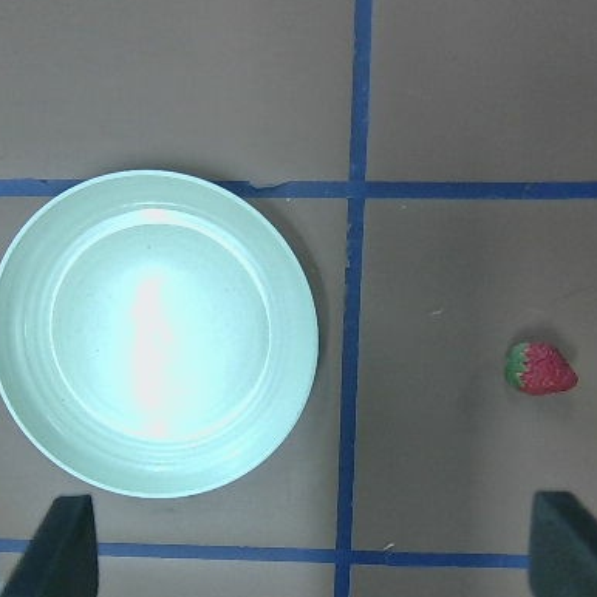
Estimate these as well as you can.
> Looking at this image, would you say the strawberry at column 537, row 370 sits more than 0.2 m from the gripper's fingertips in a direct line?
yes
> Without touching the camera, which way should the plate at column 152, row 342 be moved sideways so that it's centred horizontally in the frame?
right
